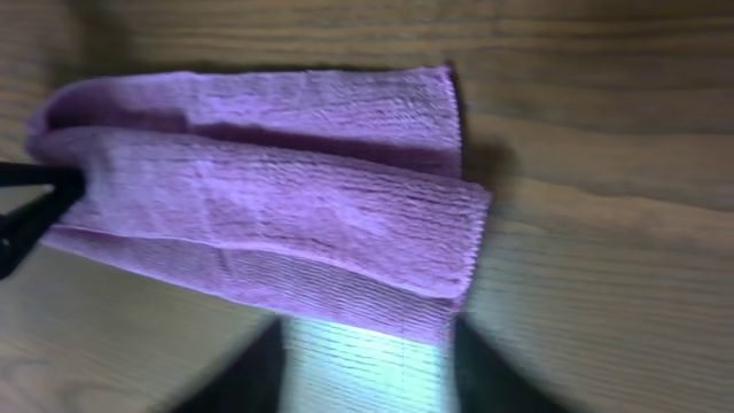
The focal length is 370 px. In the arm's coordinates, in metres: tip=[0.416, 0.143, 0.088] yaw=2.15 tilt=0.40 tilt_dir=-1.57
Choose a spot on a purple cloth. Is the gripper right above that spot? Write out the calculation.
Purple cloth: at (279, 199)
Going straight down, the gripper lands at: (424, 243)
Offset right in the image ≈ -0.075 m
Offset up in the image ≈ 0.017 m
Image right, in the arm's axes = (cos(yaw), sin(yaw)) = (cos(2.15), sin(2.15)) = (-0.547, 0.837)
Image up, in the arm's axes = (-sin(yaw), cos(yaw)) = (-0.837, -0.547)
Move = offset right × image right + offset up × image up = -0.075 × (-0.547, 0.837) + 0.017 × (-0.837, -0.547) = (0.027, -0.072) m
New position = tip + move = (0.416, 0.143) + (0.027, -0.072) = (0.443, 0.071) m
Length of the move = √(0.027² + (-0.072)²) = 0.077 m
Lined up (within 0.02 m)? 0.077 ≥ 0.02, so no
